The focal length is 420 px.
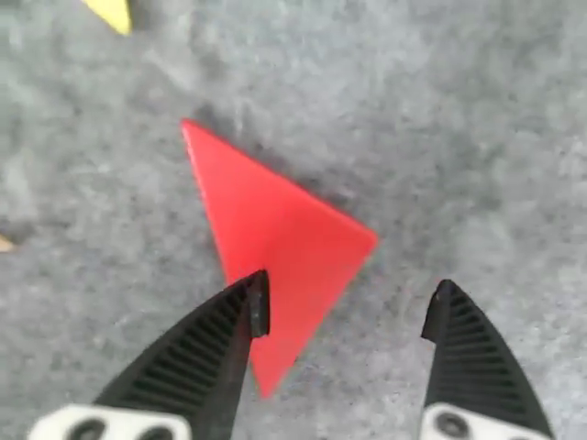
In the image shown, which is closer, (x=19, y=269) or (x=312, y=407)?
(x=19, y=269)

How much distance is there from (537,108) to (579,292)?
7.6cm

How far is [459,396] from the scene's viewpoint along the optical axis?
8.1 centimetres

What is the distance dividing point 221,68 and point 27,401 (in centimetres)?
12.6

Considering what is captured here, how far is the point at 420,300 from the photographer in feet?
0.49

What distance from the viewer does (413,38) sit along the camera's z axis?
121 millimetres

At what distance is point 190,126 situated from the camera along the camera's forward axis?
0.379 ft

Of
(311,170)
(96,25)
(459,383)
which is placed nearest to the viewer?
(459,383)

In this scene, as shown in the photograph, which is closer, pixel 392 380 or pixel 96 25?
pixel 96 25

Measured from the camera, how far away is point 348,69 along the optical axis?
120mm

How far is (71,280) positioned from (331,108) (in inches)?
3.72

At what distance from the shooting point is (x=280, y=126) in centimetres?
12.3

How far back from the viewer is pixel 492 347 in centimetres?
9.2

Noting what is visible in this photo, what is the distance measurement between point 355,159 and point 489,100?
45 millimetres

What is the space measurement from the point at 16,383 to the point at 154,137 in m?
0.09

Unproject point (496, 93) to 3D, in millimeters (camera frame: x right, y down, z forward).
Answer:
(64, -38, 130)

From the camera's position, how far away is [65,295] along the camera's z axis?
0.13 meters

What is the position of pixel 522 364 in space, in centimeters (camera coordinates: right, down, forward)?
(9.3, 6.0, 16.7)

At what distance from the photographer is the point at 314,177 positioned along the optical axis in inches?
5.10

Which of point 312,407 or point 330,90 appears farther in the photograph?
point 312,407

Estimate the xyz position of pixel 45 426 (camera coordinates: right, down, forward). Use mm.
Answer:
(-40, 35, 69)

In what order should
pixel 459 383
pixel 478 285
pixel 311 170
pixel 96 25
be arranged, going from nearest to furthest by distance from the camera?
pixel 459 383 < pixel 96 25 < pixel 311 170 < pixel 478 285

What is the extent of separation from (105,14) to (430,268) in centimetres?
12.4
